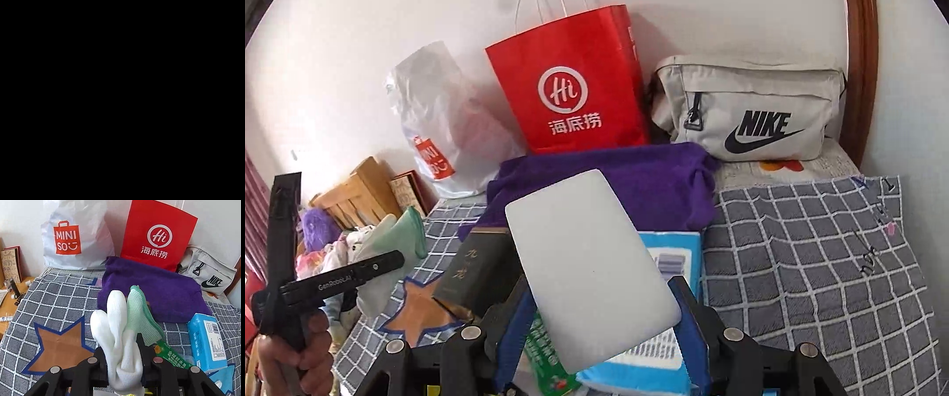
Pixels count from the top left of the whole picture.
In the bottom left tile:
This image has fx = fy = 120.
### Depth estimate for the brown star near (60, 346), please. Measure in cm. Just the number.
22.2

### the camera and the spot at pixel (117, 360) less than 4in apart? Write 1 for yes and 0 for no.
1

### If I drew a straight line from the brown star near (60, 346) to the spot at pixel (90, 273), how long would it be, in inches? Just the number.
10.2

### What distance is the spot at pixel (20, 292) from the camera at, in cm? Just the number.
50.4

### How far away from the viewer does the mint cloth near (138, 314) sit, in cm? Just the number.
11.6

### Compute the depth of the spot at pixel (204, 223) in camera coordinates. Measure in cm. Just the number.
38.5

